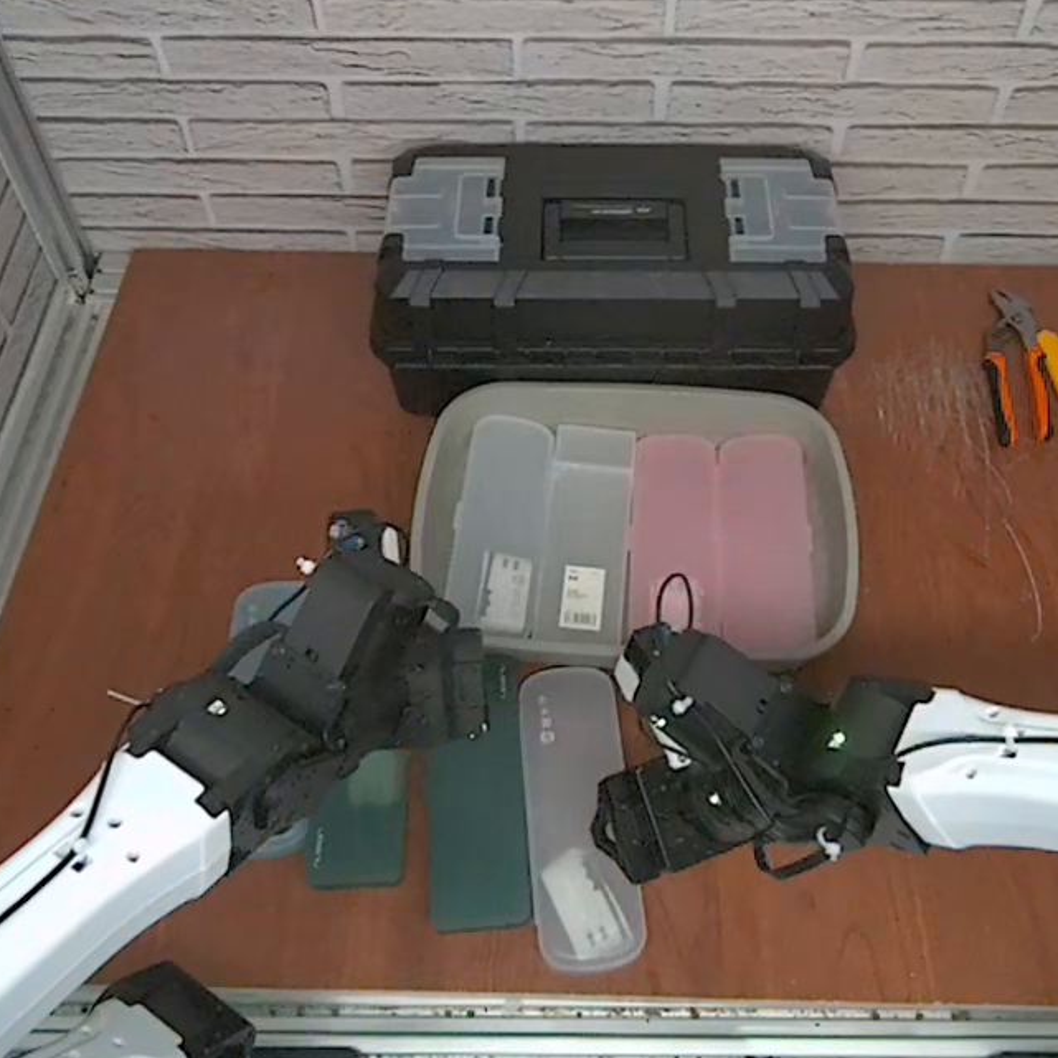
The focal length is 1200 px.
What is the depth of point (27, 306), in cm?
119.6
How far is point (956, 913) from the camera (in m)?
0.847
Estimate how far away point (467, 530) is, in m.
1.006
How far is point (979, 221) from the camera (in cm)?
123.7
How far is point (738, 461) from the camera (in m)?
1.053
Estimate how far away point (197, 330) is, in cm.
119.0
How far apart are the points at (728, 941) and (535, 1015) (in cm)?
14.2
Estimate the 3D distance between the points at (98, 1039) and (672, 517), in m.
0.568
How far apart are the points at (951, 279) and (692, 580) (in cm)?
46.3
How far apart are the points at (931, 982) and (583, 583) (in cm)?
37.4
